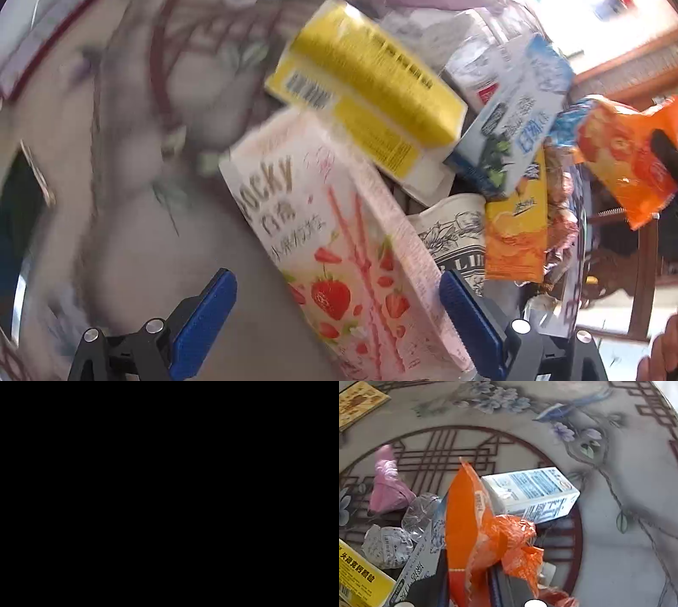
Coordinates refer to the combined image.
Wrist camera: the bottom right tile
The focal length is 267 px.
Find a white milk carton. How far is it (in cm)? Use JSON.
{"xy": [532, 490], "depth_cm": 28.6}
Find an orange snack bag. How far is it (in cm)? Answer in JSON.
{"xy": [472, 529], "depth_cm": 10.0}
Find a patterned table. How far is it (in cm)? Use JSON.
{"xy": [644, 500], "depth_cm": 30.6}
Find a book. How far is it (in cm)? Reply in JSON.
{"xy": [354, 403], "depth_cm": 64.8}
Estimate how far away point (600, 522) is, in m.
0.304
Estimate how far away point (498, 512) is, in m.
0.271
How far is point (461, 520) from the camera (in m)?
0.105
